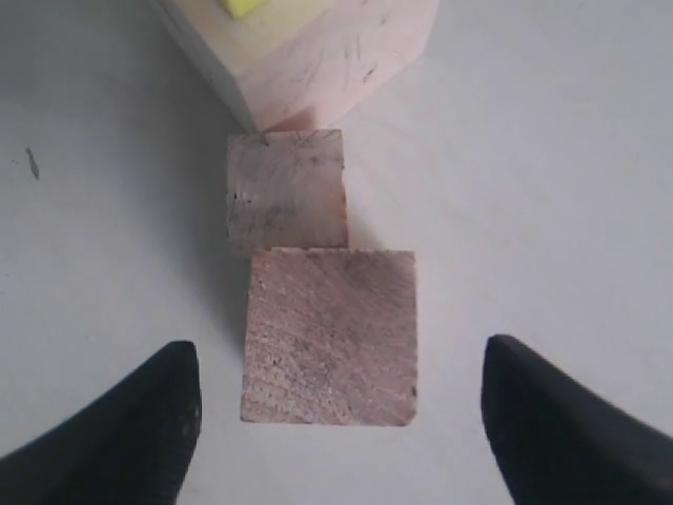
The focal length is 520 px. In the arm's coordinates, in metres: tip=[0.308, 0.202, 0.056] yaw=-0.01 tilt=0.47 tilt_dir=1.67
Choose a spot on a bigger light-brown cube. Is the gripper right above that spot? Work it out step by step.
Bigger light-brown cube: at (331, 337)
Going straight down, the gripper lands at: (343, 363)
Gap right in the image ≈ -0.004 m
Gap up in the image ≈ 0.007 m
Image right, in the arm's axes = (cos(yaw), sin(yaw)) = (cos(-0.01), sin(-0.01)) = (1.000, -0.010)
Image up, in the arm's axes = (-sin(yaw), cos(yaw)) = (0.010, 1.000)
Move = gap right * image right + gap up * image up = -0.004 * (1.000, -0.010) + 0.007 * (0.010, 1.000) = (-0.004, 0.007) m
Target = tip + move = (0.308, 0.202) + (-0.004, 0.007) = (0.304, 0.209) m
Distance to move = sqrt((-0.004)^2 + 0.007^2) = 0.008 m
Lined up (within 0.02 m)? 0.008 < 0.02, so yes
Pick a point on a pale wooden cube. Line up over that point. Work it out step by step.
Pale wooden cube: at (327, 54)
Going straight down, the gripper lands at: (343, 363)
Gap right in the image ≈ -0.007 m
Gap up in the image ≈ 0.090 m
Image right, in the arm's axes = (cos(yaw), sin(yaw)) = (cos(-0.01), sin(-0.01)) = (1.000, -0.010)
Image up, in the arm's axes = (-sin(yaw), cos(yaw)) = (0.010, 1.000)
Move = gap right * image right + gap up * image up = -0.007 * (1.000, -0.010) + 0.090 * (0.010, 1.000) = (-0.006, 0.090) m
Target = tip + move = (0.308, 0.202) + (-0.006, 0.090) = (0.302, 0.292) m
Distance to move = sqrt((-0.006)^2 + 0.090^2) = 0.090 m
Lined up to begin with (within 0.02 m)? 0.090 >= 0.02, so no
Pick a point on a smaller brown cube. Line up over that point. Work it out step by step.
Smaller brown cube: at (286, 189)
Going straight down, the gripper lands at: (343, 363)
Gap right in the image ≈ -0.020 m
Gap up in the image ≈ 0.051 m
Image right, in the arm's axes = (cos(yaw), sin(yaw)) = (cos(-0.01), sin(-0.01)) = (1.000, -0.010)
Image up, in the arm's axes = (-sin(yaw), cos(yaw)) = (0.010, 1.000)
Move = gap right * image right + gap up * image up = -0.020 * (1.000, -0.010) + 0.051 * (0.010, 1.000) = (-0.019, 0.051) m
Target = tip + move = (0.308, 0.202) + (-0.019, 0.051) = (0.289, 0.253) m
Distance to move = sqrt((-0.019)^2 + 0.051^2) = 0.054 m
Lined up to begin with (within 0.02 m)? 0.054 >= 0.02, so no
